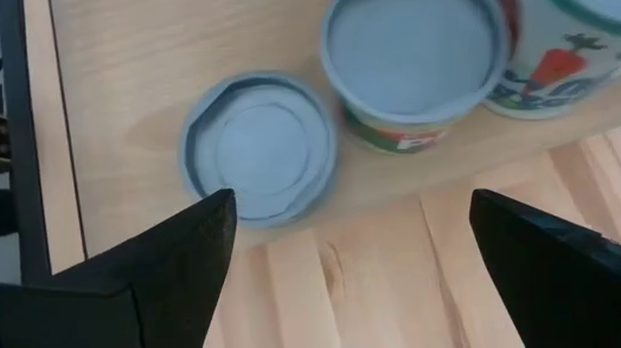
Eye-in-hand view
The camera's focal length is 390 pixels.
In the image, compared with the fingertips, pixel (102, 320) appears lower.
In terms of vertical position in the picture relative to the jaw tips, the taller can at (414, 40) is further up.
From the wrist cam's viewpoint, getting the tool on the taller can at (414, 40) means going up.
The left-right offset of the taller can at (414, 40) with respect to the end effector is 0.9 inches right.
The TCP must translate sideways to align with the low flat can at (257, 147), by 1.5 inches left.
